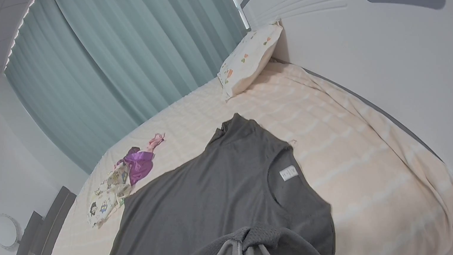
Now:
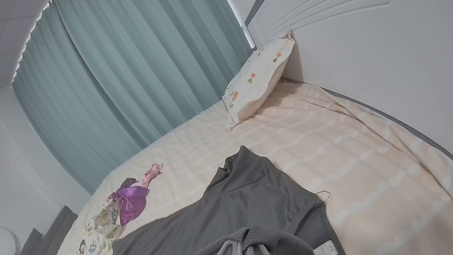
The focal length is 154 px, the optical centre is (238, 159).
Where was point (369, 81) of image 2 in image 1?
[336, 64]
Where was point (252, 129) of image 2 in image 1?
[243, 101]
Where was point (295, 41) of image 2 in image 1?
[282, 28]
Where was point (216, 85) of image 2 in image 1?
[211, 63]
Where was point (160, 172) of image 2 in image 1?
[163, 140]
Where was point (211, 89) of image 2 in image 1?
[207, 68]
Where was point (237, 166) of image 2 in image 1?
[231, 127]
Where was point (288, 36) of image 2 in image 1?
[277, 23]
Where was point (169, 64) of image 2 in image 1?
[165, 43]
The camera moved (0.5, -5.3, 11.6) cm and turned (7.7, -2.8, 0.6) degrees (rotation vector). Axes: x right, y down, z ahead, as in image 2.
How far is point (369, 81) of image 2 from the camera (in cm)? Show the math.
Same point in image 1: (336, 64)
Lens distortion: too large to triangulate
Depth ~ 25.3 cm
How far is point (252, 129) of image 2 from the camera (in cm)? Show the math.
Same point in image 1: (243, 101)
Lens distortion: small
Corrected for the turn = (243, 101) rotated by (-7.7, 2.8, -0.6) degrees = (250, 123)
Disparity in y = 123 - 129 = -6 px, too small to triangulate
Depth ~ 52.9 cm
